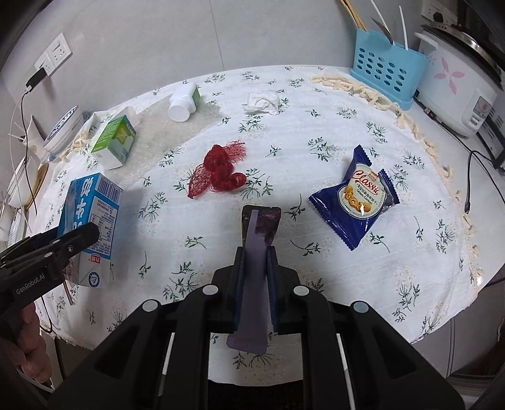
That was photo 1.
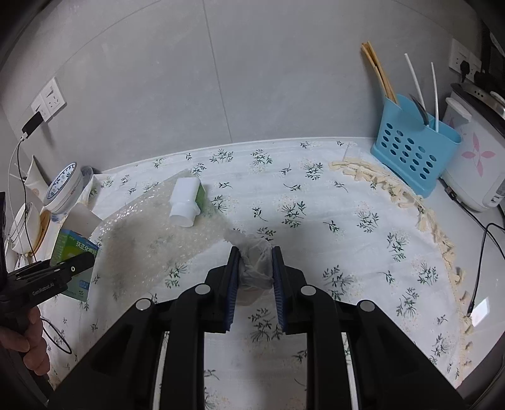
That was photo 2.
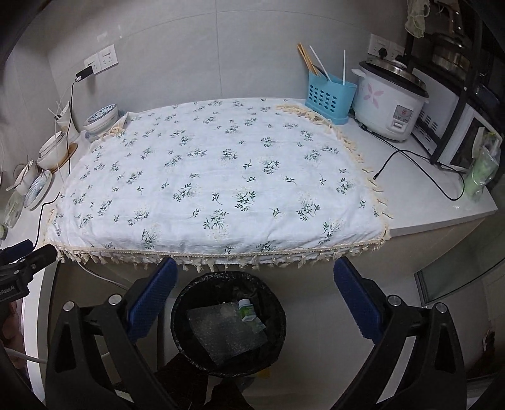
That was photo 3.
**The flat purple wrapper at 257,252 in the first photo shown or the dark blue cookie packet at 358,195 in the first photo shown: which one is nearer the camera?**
The flat purple wrapper.

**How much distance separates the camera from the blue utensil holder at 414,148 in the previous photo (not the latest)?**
About 24.3 cm from the camera.

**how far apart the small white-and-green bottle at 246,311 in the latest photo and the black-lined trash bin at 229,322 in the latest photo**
About 6.7 cm, straight-line.

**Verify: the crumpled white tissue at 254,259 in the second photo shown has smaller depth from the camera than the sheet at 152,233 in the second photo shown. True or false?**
True.

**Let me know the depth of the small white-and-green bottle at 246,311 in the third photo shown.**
Its depth is about 53.6 cm.

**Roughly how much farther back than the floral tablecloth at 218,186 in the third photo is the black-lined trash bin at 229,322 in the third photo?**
Something like 15.9 cm.

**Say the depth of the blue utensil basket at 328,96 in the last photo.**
The blue utensil basket at 328,96 in the last photo sits about 48.6 cm away.

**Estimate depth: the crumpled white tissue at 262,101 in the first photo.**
Looks like 26.2 cm.

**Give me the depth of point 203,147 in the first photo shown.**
It's 25.4 cm away.

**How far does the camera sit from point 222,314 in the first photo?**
Depth: 6.3 cm.

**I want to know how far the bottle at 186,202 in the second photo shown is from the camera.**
It's about 25.7 cm away.

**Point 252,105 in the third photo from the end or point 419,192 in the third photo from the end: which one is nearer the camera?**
Point 419,192 in the third photo from the end.

